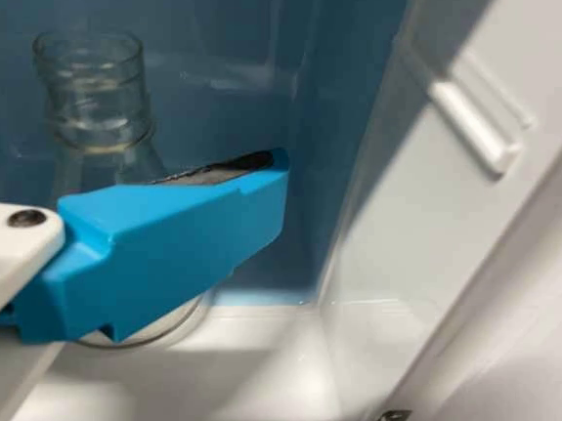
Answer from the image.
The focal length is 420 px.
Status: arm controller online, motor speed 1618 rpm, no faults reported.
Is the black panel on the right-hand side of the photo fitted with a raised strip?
There is a raised strip on the panel on the right, but the panel is white rather than black.
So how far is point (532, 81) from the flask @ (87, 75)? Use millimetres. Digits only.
127
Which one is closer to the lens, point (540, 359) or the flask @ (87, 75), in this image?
point (540, 359)
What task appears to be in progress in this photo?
Reaching for a glass flask
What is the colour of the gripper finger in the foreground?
The gripper finger is bright blue.
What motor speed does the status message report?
The reported motor speed is 1618 rpm.
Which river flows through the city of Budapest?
The Danube flows through Budapest.
